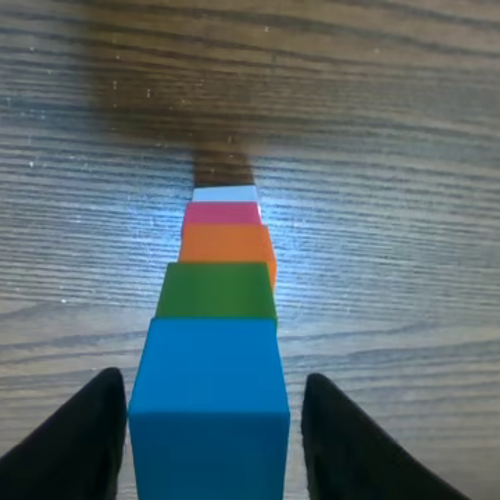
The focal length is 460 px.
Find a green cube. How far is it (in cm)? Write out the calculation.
Position in the image: (209, 290)
Endpoints: (163, 289), (271, 291)
Span in pixels = √((271 - 163)² + (291 - 289)²) = 108 px
Physical span ≈ 2.4 cm
Distance = focal length × physical span / span in pixels = 460 × 2.4 / 108 = 10.2 cm
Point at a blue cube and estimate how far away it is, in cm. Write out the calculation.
Position in the image: (209, 402)
Endpoints: (129, 409), (288, 409)
Span in pixels = 288 - 129 = 159 px
Physical span ≈ 2.6 cm
Distance = focal length × physical span / span in pixels = 460 × 2.6 / 159 = 7.5 cm
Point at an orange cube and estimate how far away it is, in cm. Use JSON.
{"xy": [215, 242], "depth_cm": 12.2}
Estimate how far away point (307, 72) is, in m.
0.169
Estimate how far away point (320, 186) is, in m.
0.187
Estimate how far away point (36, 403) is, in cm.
23.6
